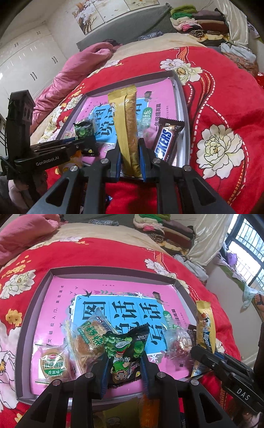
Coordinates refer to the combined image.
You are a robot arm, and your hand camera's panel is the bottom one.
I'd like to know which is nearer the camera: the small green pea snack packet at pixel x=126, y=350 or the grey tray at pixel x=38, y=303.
small green pea snack packet
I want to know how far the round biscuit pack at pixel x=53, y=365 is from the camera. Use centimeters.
8.4
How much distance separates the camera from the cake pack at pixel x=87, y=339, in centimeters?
10.8
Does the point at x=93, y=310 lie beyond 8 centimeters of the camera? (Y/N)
Y.
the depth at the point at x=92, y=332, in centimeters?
11.3
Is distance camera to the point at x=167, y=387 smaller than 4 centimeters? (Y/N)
N.
